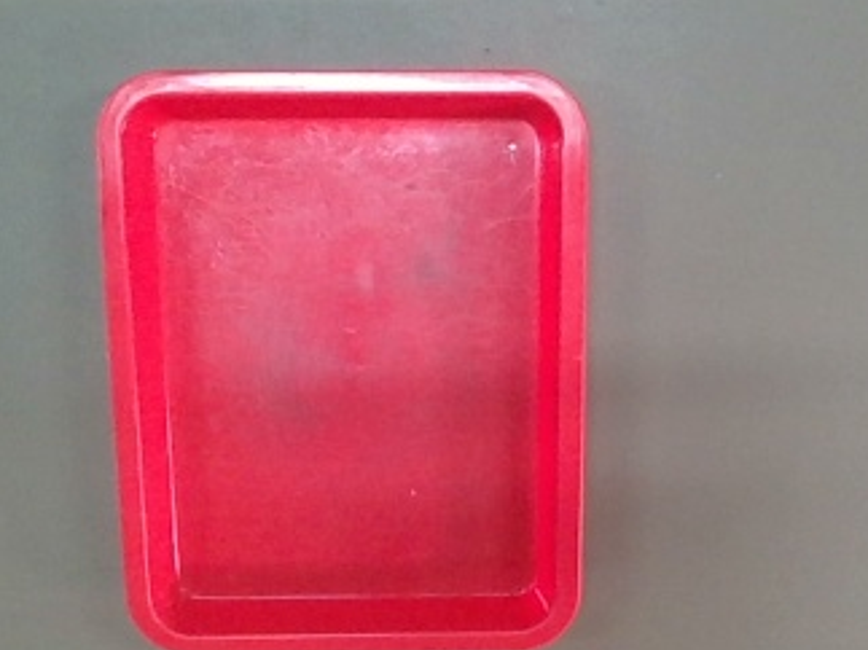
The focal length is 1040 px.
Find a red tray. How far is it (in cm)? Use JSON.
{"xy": [345, 253], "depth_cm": 59.7}
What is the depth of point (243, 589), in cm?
63.1
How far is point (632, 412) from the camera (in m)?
0.618
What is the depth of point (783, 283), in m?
0.606
